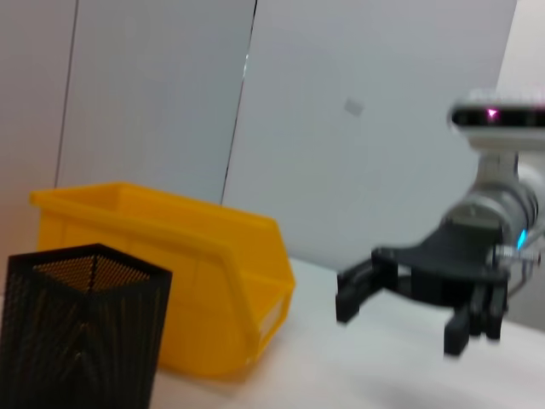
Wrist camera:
| depth order the spot at (146, 186) vs the spot at (93, 135) - farther | the spot at (146, 186) |
| the spot at (105, 89) depth (from camera) | 59.0 cm |
| distance camera to the spot at (478, 365) | 58.1 cm |
